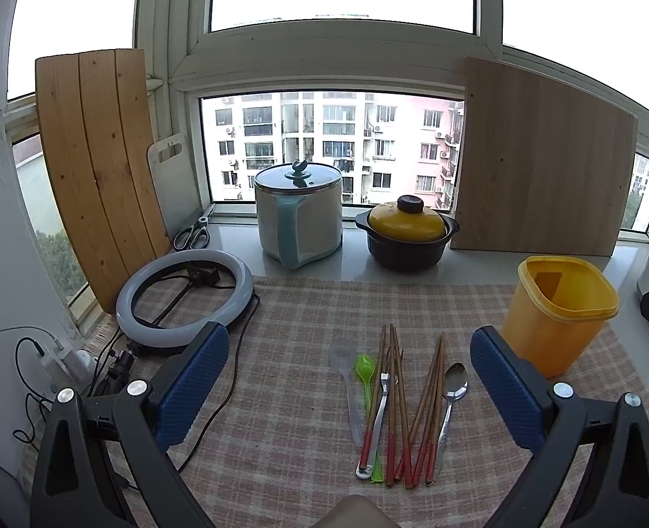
(1) Along the viewing direction, how far away is the surface at (329, 180)? No need to be exact.
Solution: Roughly 51cm.
(2) I need to know which of the surface at (559, 284) and the surface at (409, 79) is farther from the camera.
Solution: It would be the surface at (409, 79).
(3) Between the surface at (496, 437) and the surface at (170, 346), which is at greater depth?
Solution: The surface at (170, 346) sits farther back.
(4) Check: the surface at (385, 357) nearer than 60cm to camera?
Solution: yes
(5) Between the surface at (170, 346) and the surface at (385, 357), how far is it? No need to be exact.
Solution: Estimated: 29cm.
(6) Find the depth of the surface at (106, 222). No need to be exact.
Solution: Maybe 40cm.
(7) How distant is the surface at (409, 79) from the surface at (496, 437)? No need to be exact.
Solution: Straight line: 61cm.
